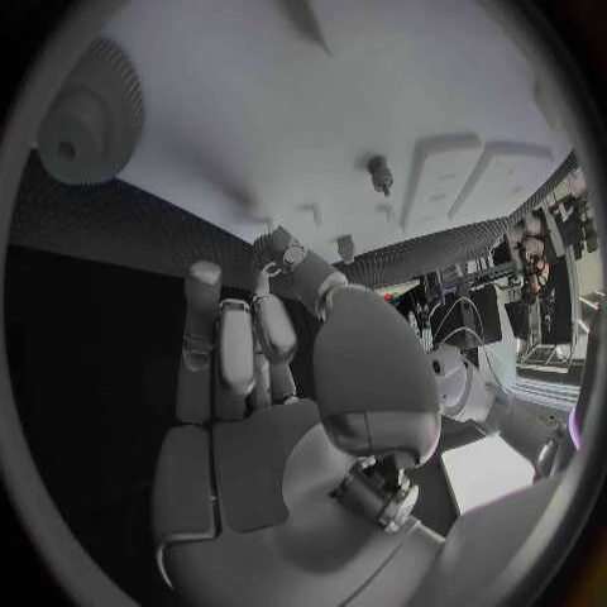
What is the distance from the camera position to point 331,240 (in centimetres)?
20.0

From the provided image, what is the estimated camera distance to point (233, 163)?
8.1 centimetres

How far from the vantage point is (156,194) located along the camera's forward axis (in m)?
0.08

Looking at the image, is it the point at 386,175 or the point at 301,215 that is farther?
the point at 301,215

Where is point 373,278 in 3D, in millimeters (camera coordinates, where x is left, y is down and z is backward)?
(-211, -54, -450)

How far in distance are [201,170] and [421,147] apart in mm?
137

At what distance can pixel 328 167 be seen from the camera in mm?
96

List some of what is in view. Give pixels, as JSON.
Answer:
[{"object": "pale toothed gear", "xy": [90, 127]}]

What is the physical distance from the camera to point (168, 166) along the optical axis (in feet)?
0.22

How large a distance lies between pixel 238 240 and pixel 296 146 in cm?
11.0

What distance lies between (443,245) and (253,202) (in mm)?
364

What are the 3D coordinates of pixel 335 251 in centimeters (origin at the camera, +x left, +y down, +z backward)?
(-5.2, -5.8, -23.2)

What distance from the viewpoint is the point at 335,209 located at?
14.1 centimetres

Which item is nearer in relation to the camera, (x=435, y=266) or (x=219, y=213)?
(x=219, y=213)

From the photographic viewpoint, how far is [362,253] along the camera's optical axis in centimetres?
26.1

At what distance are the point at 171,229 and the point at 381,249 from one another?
0.28 meters

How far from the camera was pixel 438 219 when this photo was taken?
0.16m

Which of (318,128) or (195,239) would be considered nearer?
(318,128)
